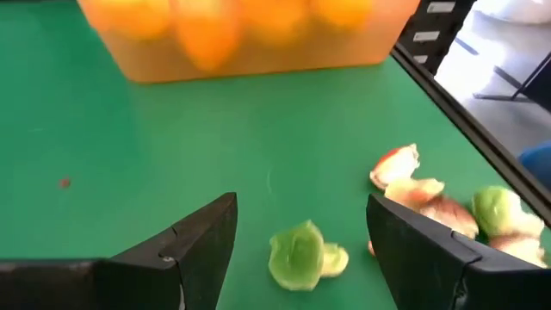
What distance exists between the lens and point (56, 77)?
228mm

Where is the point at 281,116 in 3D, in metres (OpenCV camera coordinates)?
(0.003, -0.031, 0.209)

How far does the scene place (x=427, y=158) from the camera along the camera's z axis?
0.616 feet

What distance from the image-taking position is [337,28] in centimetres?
22.4

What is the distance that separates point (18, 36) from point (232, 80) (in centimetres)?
21.9

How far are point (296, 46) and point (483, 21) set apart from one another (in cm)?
289.5

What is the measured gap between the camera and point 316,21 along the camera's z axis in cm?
21.6

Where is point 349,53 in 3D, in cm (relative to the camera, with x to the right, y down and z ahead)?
(6.4, -9.2, 24.5)

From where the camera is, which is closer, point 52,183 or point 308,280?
point 308,280

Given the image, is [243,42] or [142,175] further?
[243,42]

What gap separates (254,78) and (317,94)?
5.6 centimetres

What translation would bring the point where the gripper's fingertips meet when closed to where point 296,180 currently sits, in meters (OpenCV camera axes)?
(0.001, -0.006, 0.062)

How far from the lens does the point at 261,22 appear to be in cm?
20.7

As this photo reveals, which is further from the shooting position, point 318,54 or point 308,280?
point 318,54

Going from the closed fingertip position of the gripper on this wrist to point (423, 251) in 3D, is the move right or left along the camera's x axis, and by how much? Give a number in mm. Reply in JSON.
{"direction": "right", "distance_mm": 28}

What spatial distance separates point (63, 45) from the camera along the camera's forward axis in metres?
0.260

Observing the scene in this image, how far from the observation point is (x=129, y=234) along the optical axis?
0.144 metres

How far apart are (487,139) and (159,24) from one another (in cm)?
24.7

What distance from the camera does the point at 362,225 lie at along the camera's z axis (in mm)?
154

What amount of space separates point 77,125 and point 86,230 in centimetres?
8.8

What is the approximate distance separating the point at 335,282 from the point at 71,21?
0.356 m

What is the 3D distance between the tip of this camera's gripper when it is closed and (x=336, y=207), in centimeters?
5.7

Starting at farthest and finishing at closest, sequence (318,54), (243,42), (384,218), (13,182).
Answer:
(318,54) > (243,42) > (13,182) > (384,218)

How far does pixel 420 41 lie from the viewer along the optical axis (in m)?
0.454

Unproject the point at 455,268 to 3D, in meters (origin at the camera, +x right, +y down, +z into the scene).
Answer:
(0.039, 0.024, 0.061)

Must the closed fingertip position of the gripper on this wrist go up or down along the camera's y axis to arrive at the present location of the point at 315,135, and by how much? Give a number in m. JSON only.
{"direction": "up", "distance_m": 0.035}

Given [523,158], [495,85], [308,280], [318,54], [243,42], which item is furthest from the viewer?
[495,85]
